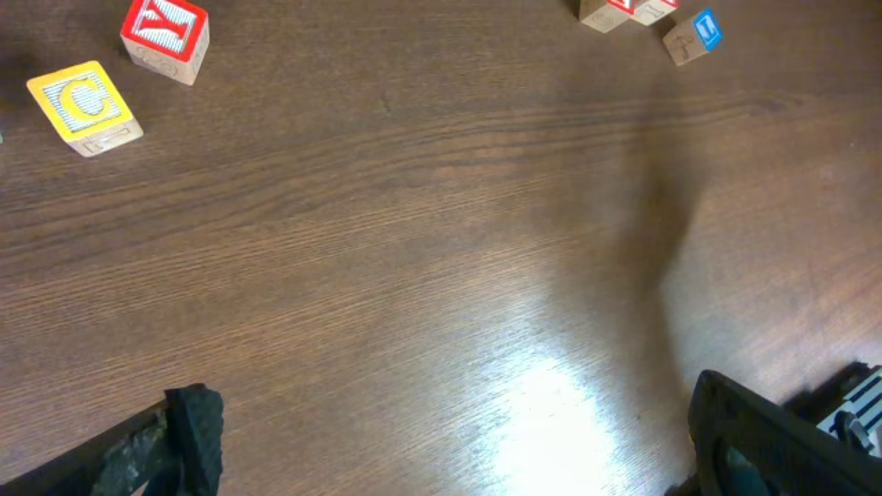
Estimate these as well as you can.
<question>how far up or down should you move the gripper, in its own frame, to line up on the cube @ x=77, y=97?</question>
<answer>5 centimetres up</answer>
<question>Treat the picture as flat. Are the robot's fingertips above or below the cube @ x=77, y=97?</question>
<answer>below</answer>
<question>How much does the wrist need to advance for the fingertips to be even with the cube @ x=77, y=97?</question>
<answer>14 centimetres</answer>
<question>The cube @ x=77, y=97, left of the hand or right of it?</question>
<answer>left</answer>
